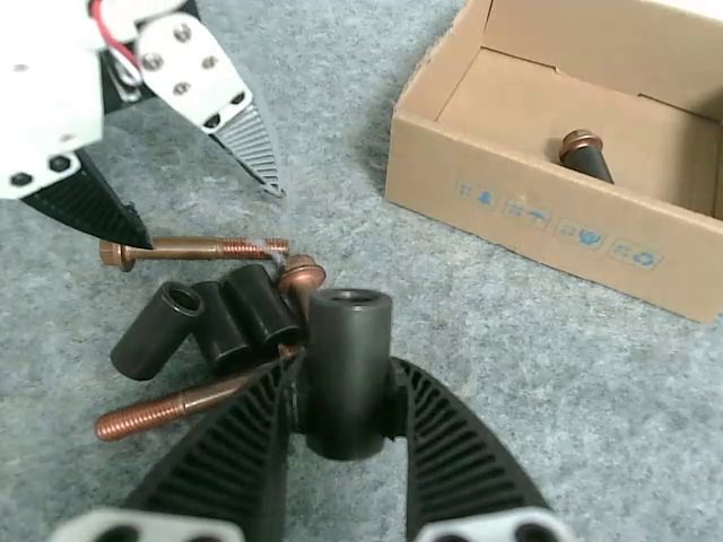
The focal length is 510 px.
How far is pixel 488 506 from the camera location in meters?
0.078

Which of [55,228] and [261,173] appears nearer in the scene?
[261,173]

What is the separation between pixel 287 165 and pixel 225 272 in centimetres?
6.8

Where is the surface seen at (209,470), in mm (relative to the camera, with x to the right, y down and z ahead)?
(-27, 33, 84)

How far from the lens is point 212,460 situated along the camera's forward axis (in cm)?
8.5

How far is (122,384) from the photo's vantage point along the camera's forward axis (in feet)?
0.604

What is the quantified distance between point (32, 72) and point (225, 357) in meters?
0.102

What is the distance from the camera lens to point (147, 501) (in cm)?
7.4

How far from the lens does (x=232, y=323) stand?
0.185m

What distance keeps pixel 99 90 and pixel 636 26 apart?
0.269 meters

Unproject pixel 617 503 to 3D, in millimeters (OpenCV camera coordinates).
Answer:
(81, 77, 171)

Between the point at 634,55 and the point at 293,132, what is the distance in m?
0.193

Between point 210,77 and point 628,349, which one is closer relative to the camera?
point 210,77

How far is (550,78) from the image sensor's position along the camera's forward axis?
0.305 meters

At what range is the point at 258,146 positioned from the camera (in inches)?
7.05

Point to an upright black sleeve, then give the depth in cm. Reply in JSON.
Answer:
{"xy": [348, 367], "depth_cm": 11.4}

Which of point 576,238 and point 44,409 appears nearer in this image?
point 44,409

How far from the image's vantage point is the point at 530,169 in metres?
0.192
